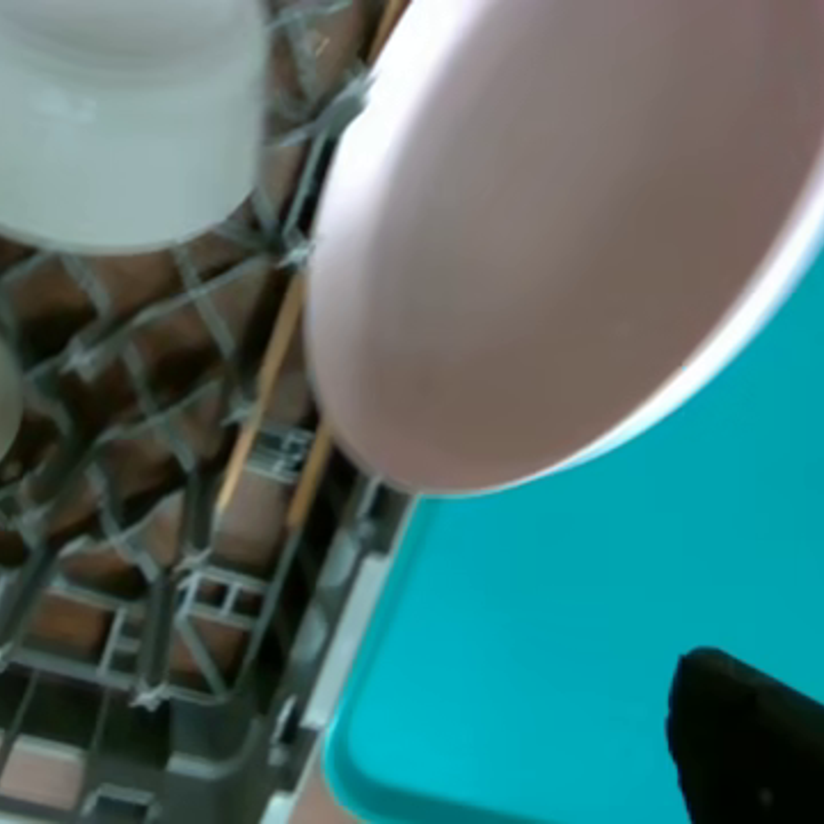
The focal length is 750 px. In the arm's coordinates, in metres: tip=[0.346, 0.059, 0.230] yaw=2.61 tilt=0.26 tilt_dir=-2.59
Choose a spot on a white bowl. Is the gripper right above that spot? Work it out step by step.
White bowl: at (598, 163)
Going straight down, the gripper lands at: (249, 374)
Error right in the picture ≈ 0.095 m
Error up in the picture ≈ 0.078 m
Picture right, in the arm's axes = (cos(yaw), sin(yaw)) = (cos(2.61), sin(2.61)) = (-0.862, 0.507)
Picture up, in the arm's axes = (-sin(yaw), cos(yaw)) = (-0.507, -0.862)
Move = error right · picture right + error up · picture up = 0.095 · (-0.862, 0.507) + 0.078 · (-0.507, -0.862) = (-0.121, -0.019) m
New position = tip + move = (0.346, 0.059) + (-0.121, -0.019) = (0.225, 0.040) m
Length of the move = √((-0.121)² + (-0.019)²) = 0.122 m
Lined up (within 0.02 m)? 0.122 ≥ 0.02, so no
